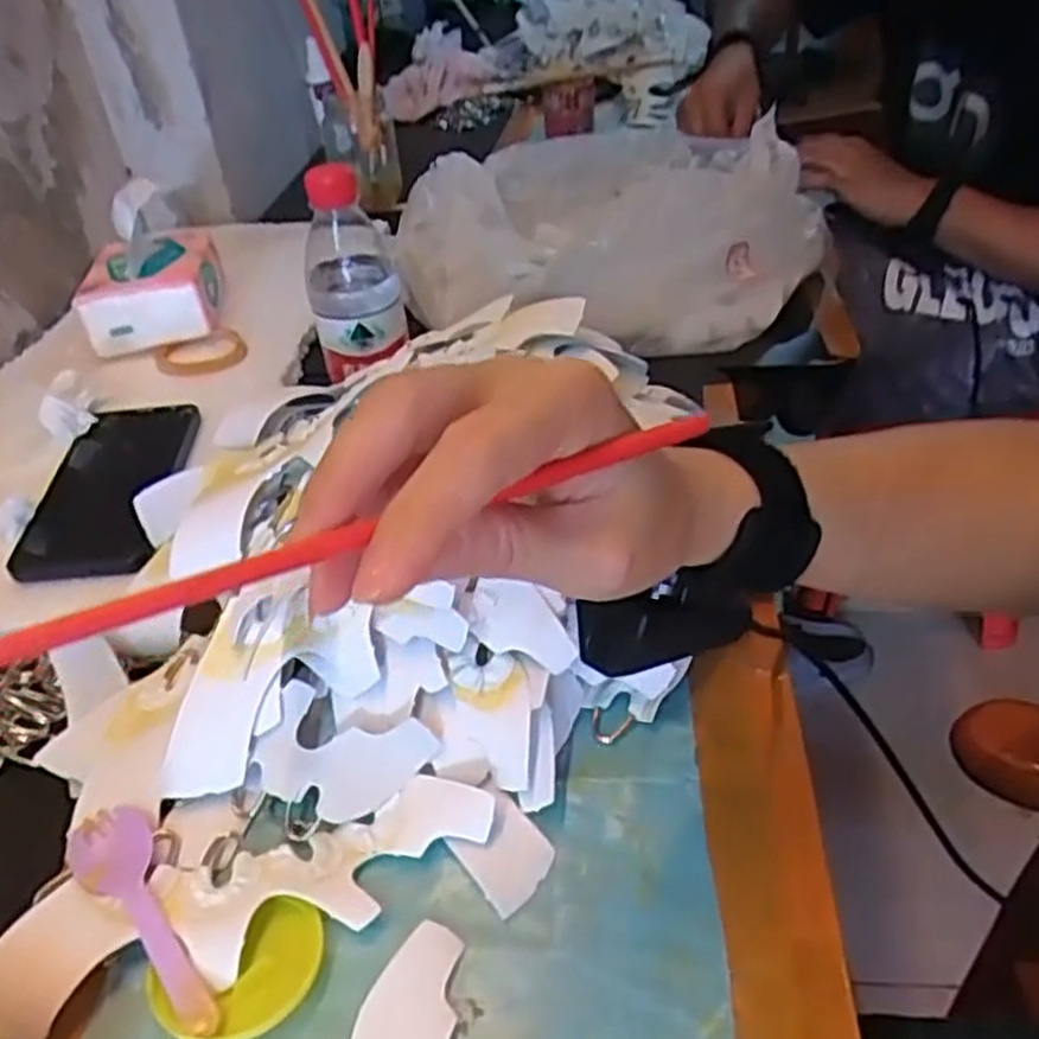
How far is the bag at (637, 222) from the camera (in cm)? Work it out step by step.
Edges: (400, 265), (826, 227)
Real span parallel to the image plane: about 39.1 cm
Apparent span = sqrt((826 - 400)^2 + (265 - 227)^2) = 428 px
Focal length: about 900 px
Depth = focal length * real span / apparent span = 900 * 39.1 / 428 = 82.2 cm
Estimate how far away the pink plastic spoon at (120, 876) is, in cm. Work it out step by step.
Edges: (116, 806), (197, 1036)
Real span parallel to the image plane: about 9.7 cm
Apparent span = sqrt((197 - 116)^2 + (1036 - 806)^2) = 244 px
Depth = focal length * real span / apparent span = 900 * 9.7 / 244 = 35.8 cm
